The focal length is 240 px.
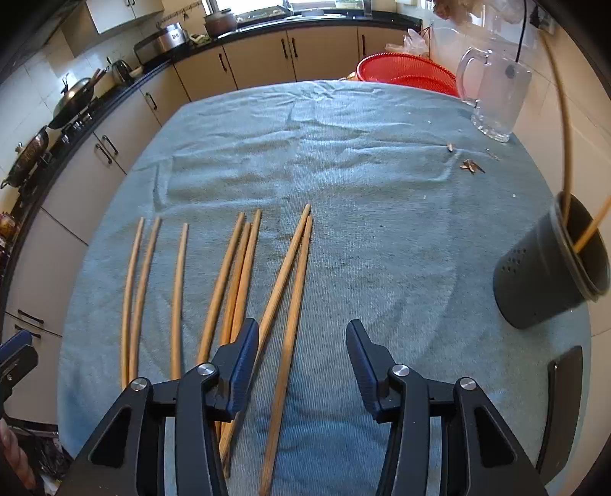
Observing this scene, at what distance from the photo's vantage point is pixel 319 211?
211mm

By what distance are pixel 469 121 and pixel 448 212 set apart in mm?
243

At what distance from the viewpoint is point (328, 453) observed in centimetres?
12.4

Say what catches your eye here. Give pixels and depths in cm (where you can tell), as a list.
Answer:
- blue cloth (382,198): 20.9 cm
- jug (492,95)
- chopsticks (237,275): 18.9 cm
- holder (546,282)

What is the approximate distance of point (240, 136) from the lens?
0.946ft

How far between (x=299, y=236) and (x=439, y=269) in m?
0.124

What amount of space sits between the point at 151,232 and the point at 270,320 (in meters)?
0.181

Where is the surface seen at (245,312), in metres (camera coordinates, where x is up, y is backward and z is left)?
(-0.038, -0.179, 0.043)

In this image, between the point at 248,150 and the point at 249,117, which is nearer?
the point at 248,150

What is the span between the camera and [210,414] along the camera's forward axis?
6.4cm

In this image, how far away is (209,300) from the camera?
0.611 feet

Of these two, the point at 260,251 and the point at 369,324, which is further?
the point at 260,251

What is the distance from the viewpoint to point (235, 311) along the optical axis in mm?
177

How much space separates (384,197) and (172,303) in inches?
8.73

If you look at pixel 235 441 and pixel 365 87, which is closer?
pixel 235 441

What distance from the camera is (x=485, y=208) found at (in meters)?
0.190

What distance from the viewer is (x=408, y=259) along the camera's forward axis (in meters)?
0.180

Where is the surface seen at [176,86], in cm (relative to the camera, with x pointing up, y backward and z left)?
(110.7, -98.6, 76.9)
